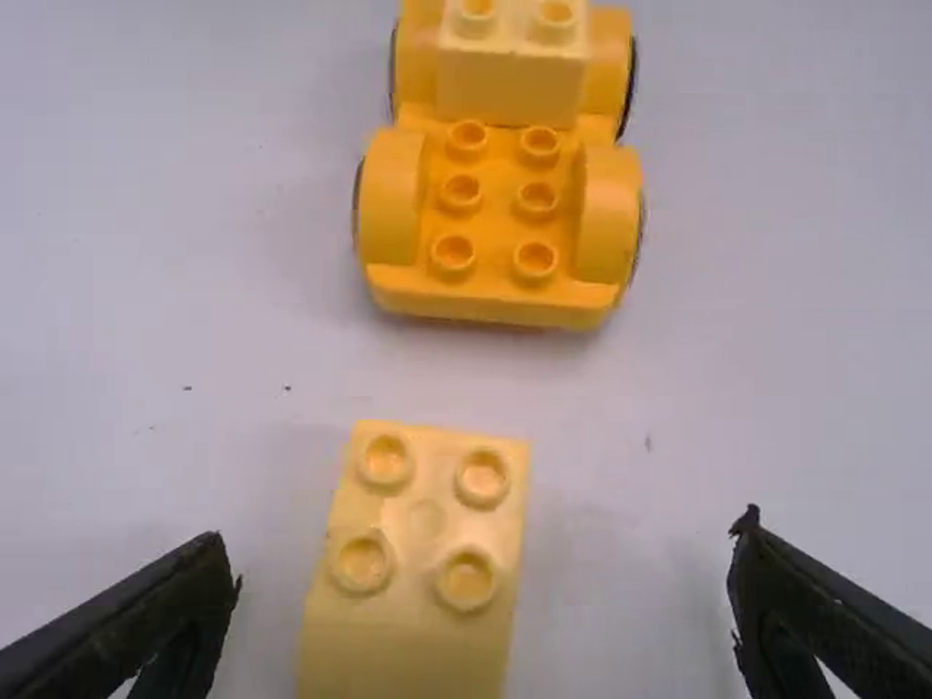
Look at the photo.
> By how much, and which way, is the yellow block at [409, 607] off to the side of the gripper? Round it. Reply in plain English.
The sideways correction needed to align the end effector with the yellow block at [409, 607] is 1 cm to the left.
